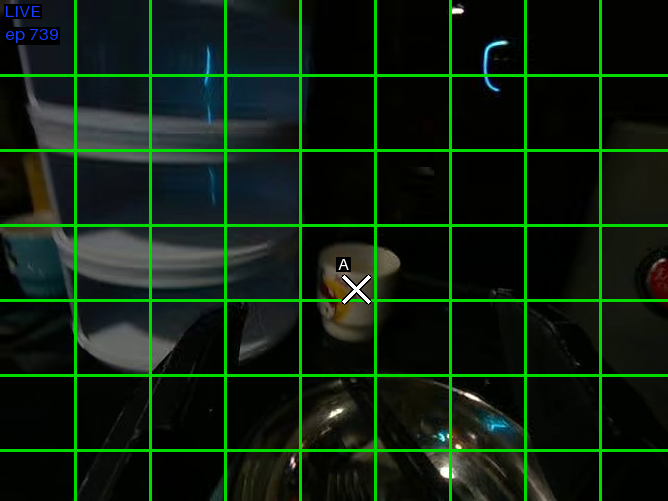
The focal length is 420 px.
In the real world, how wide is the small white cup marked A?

Side to side, the width of the small white cup marked A is about 80 millimeters.

